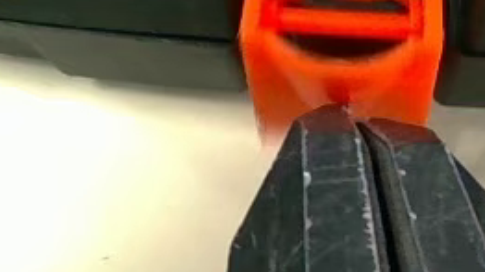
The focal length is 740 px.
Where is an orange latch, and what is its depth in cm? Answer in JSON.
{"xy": [323, 41], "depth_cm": 9.2}
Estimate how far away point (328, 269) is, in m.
0.063
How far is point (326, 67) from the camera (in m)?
0.089
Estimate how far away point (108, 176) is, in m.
0.137
